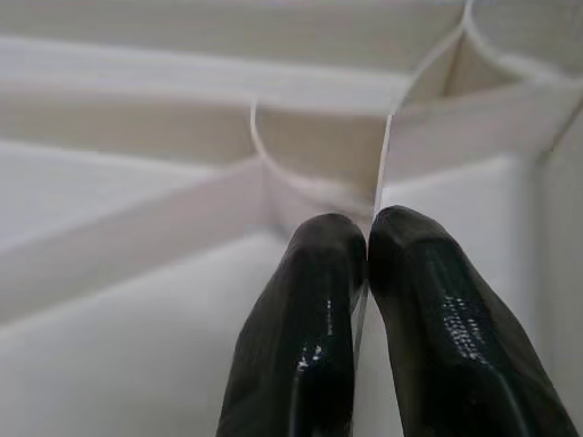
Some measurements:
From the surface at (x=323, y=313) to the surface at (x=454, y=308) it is 2 cm.
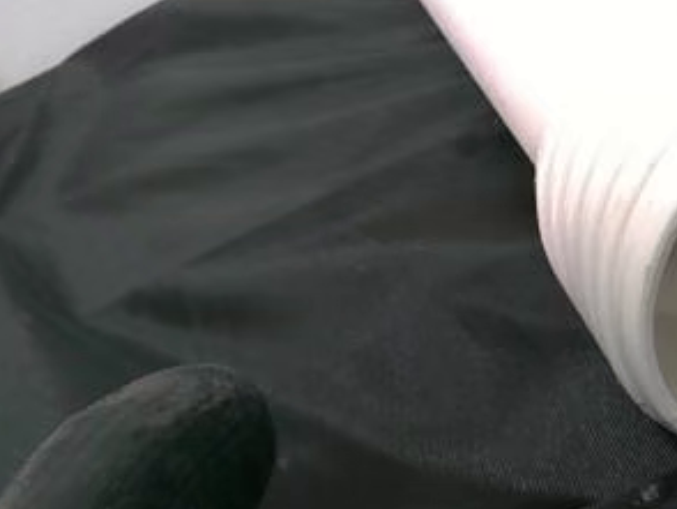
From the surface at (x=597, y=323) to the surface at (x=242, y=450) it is 4 cm.
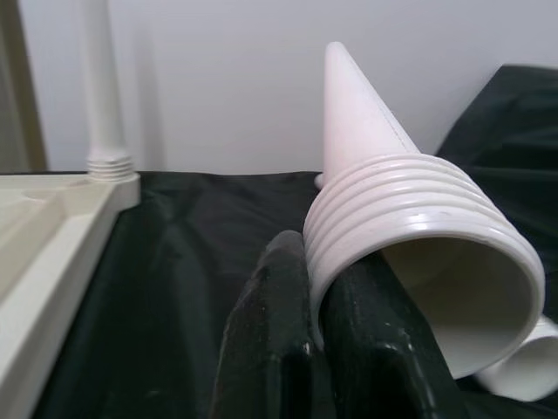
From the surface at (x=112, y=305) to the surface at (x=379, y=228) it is 26 cm.
